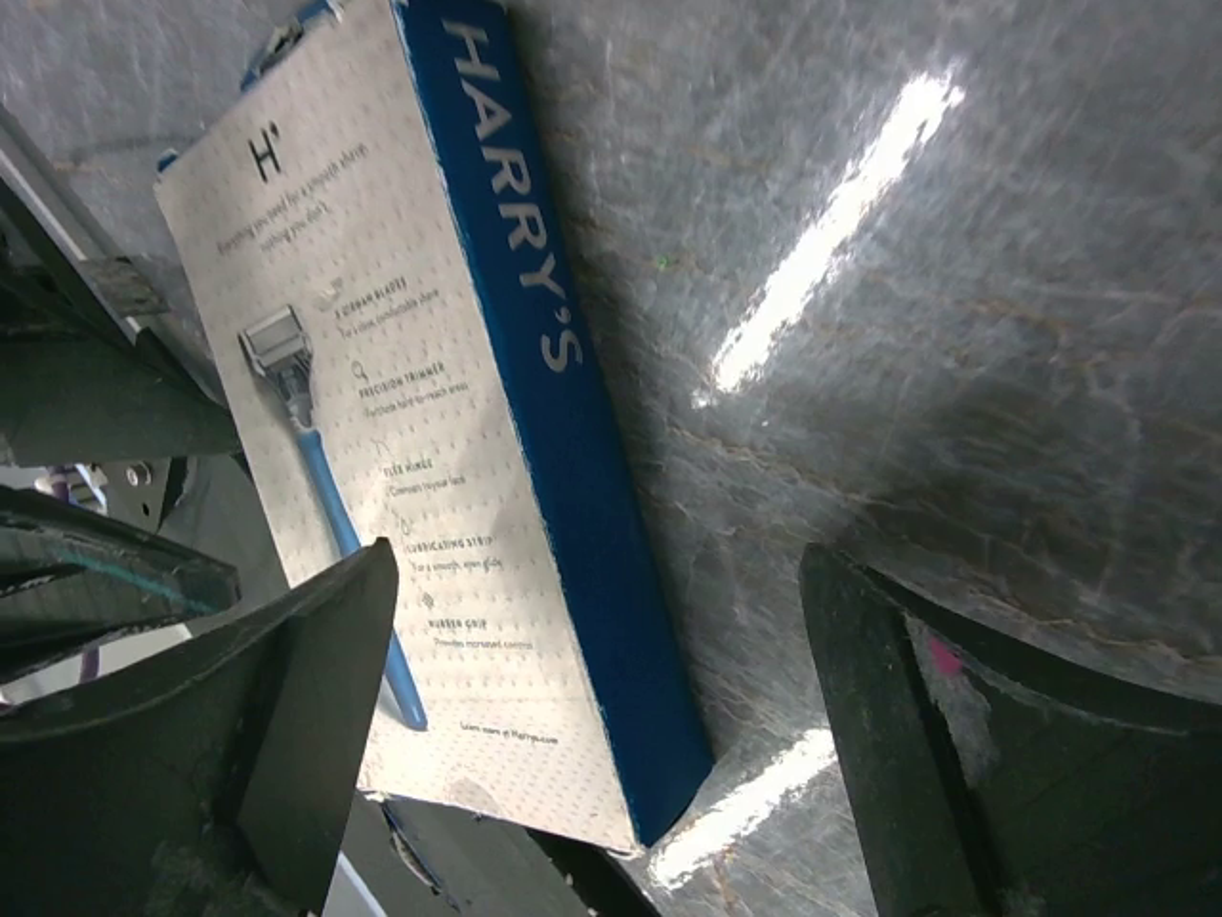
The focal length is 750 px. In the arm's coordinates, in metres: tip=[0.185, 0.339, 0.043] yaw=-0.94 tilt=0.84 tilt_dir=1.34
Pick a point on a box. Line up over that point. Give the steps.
Box: at (367, 195)
Where the gripper would land: (678, 520)
Offset right in the picture ≈ -0.058 m
Offset up in the picture ≈ 0.072 m
Picture right, in the arm's axes = (cos(yaw), sin(yaw)) = (cos(-0.94), sin(-0.94)) = (0.590, -0.808)
Picture up, in the arm's axes = (-sin(yaw), cos(yaw)) = (0.808, 0.590)
Move = offset right · picture right + offset up · picture up = -0.058 · (0.590, -0.808) + 0.072 · (0.808, 0.590) = (0.024, 0.089) m
Goal = tip + move = (0.185, 0.339) + (0.024, 0.089) = (0.209, 0.428) m
Length of the move = √(0.024² + 0.089²) = 0.092 m
Lined up before the move (within 0.02 m)? 0.092 ≥ 0.02, so no
